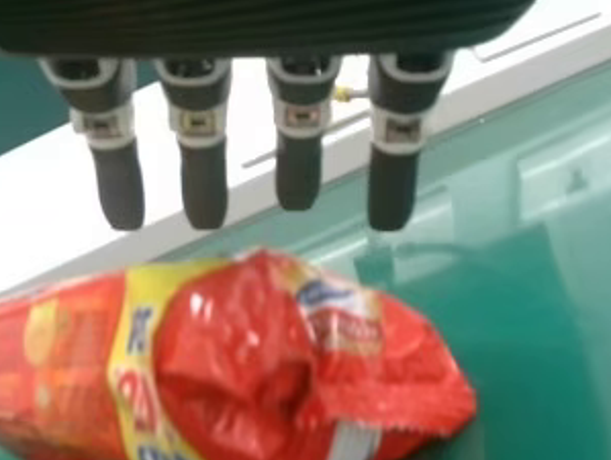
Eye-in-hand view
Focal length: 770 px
How far into the scene is the packet near (211, 383), counting from the camera? Answer: 5 inches.
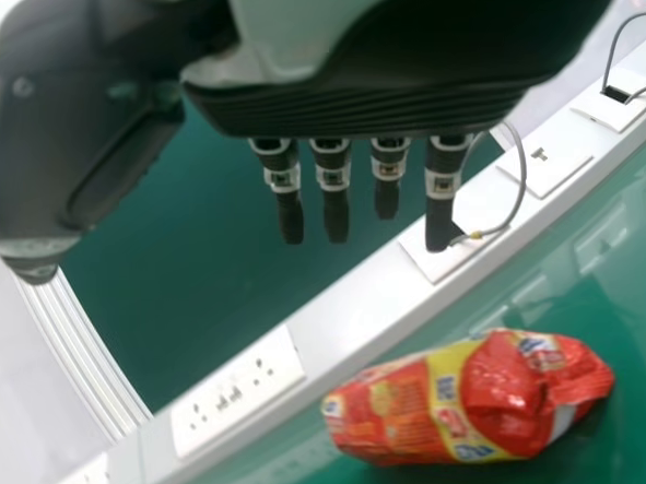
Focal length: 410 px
How far into the scene is the surface at (472, 302), counting from the camera? Answer: 15 inches.
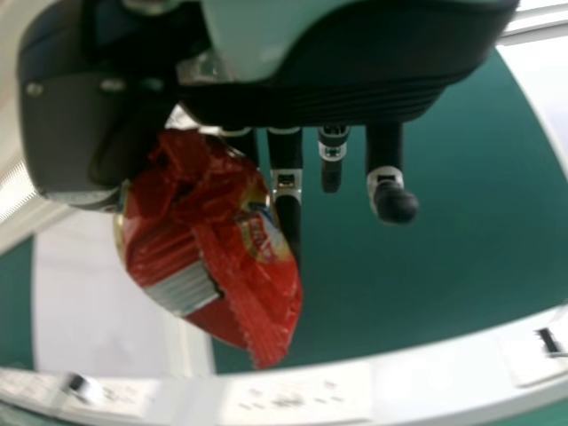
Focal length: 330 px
How far into the scene is the surface at (469, 399), counting from the camera? Answer: 12 inches.
